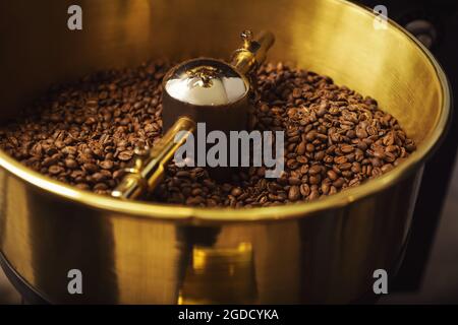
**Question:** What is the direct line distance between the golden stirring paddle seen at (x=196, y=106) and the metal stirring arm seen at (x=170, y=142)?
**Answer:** 0.067 m

